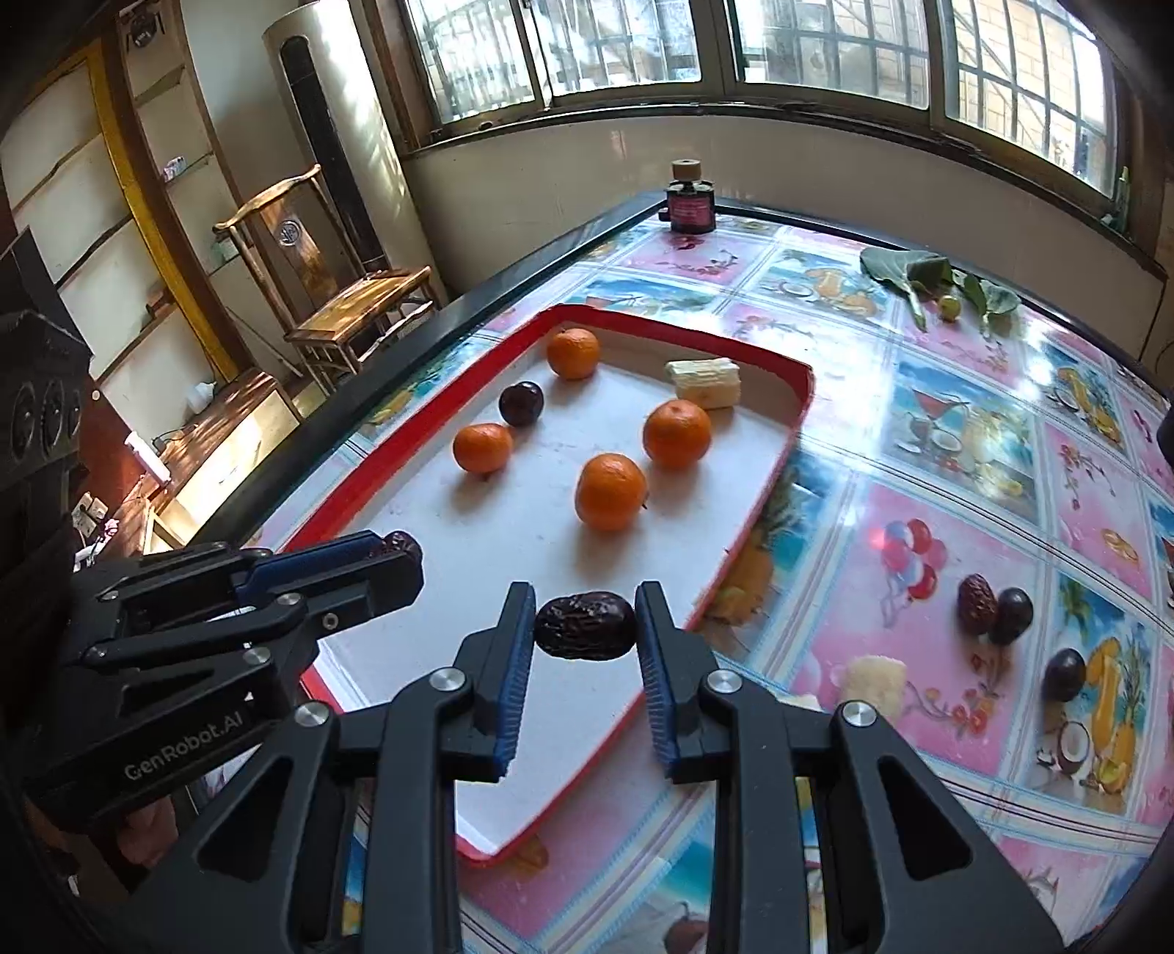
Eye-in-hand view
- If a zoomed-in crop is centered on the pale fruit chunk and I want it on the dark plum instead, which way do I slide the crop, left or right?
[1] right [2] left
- 2
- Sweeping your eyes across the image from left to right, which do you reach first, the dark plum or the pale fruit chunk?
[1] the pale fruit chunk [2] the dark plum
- 2
